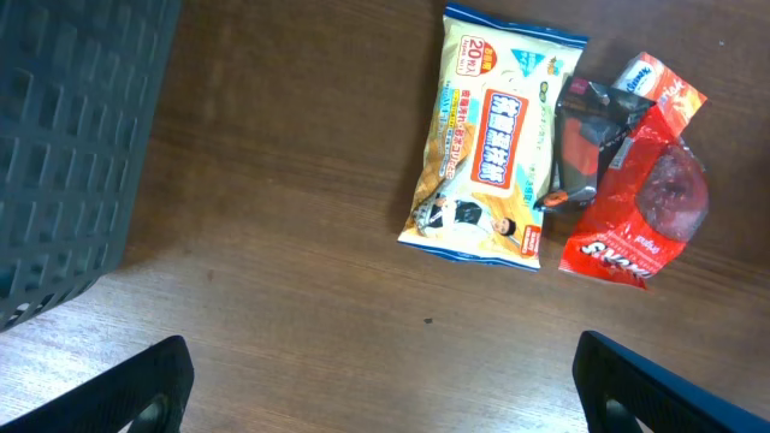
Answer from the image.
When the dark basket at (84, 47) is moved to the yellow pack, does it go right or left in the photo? Right.
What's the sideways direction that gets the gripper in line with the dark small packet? Right.
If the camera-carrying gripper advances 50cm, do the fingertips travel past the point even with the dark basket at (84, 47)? Yes.
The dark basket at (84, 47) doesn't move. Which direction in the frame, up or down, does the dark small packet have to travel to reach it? Up.
